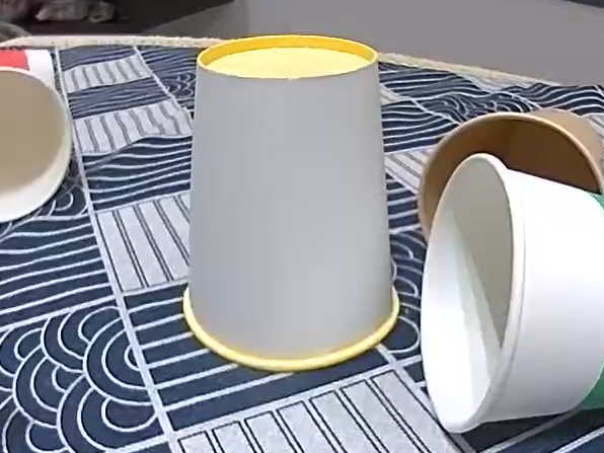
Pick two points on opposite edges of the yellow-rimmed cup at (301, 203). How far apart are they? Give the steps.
Physical size ≈ 5.8 cm
Edges: (192, 203), (385, 203)
Apparent size = 385 − 192 = 193 px
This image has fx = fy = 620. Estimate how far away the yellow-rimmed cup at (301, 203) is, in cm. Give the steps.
Depth = focal length × physical size / apparent size = 620 × 5.8 / 193 = 18.6 cm
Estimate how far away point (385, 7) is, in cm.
103.5
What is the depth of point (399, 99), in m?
0.417
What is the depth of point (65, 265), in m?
0.235
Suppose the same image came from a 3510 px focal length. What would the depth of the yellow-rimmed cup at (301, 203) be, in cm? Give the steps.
Depth = focal length × physical size / apparent size = 3510 × 5.8 / 193 = 105.5 cm
